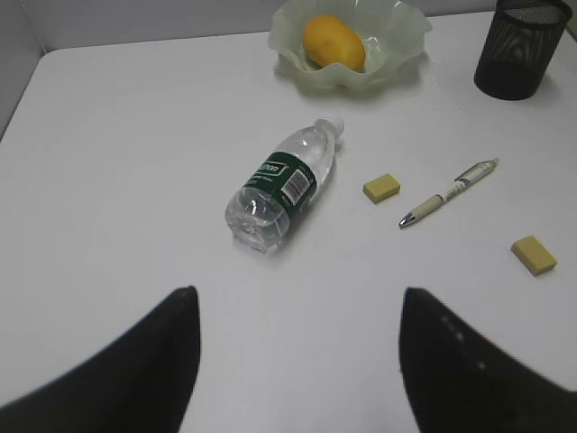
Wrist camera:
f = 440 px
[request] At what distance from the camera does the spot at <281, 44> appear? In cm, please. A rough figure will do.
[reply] roughly 60 cm
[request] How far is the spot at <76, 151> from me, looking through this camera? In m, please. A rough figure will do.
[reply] roughly 0.52 m
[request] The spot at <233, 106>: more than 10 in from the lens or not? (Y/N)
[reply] Y
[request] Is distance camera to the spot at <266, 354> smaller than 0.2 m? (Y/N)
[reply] N
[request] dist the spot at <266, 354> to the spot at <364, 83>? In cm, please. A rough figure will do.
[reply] roughly 36 cm
